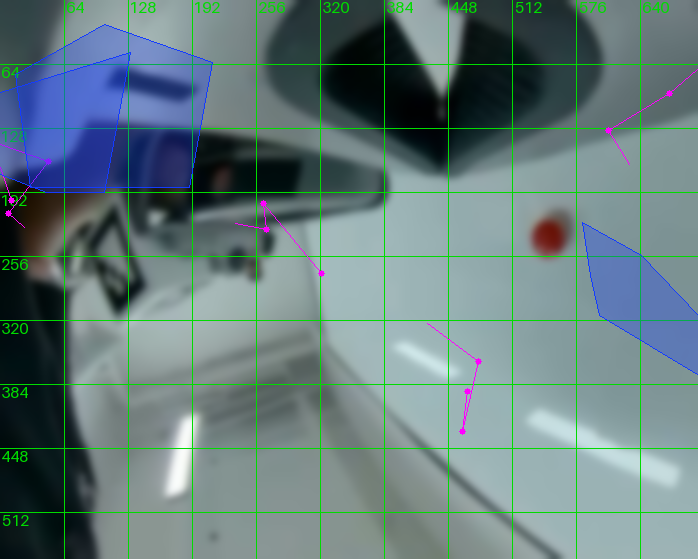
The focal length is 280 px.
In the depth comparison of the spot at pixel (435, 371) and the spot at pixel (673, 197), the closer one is the spot at pixel (673, 197).
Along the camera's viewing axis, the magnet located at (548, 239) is 174 mm out.
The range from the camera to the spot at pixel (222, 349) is 3921 mm.
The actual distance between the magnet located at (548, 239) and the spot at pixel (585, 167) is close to 62 mm.
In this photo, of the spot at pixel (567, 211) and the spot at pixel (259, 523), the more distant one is the spot at pixel (259, 523).
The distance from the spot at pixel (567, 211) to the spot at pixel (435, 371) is 302 mm.
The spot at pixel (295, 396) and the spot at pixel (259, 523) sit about 1730 mm from each other.
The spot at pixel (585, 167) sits 147 mm from the camera.
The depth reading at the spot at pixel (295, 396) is 3623 mm.
